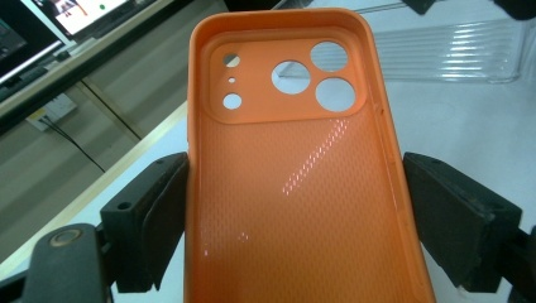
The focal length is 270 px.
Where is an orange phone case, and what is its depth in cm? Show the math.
Pixel: (297, 190)
Edge pixels: (188, 155), (400, 155)
Size in pixels = 400 − 188 = 212 px
Real size ≈ 6.7 cm
Distance = focal length × real size / size in pixels = 270 × 6.7 / 212 = 8.5 cm
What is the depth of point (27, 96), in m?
1.082
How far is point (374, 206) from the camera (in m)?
0.086
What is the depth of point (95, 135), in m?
1.283
